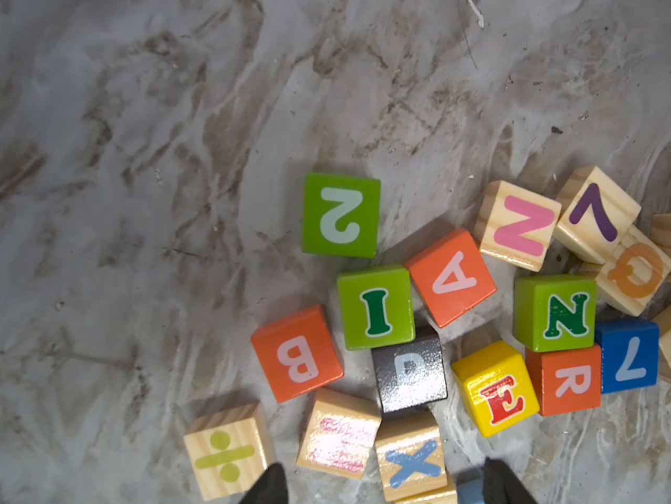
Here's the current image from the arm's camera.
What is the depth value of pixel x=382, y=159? 15.5 cm
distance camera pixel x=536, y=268 14.4 cm
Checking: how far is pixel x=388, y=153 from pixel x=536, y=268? 8.0 cm
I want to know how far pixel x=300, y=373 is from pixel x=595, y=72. 18.0 cm
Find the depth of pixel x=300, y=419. 16.5 cm
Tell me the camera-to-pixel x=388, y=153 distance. 15.5 cm
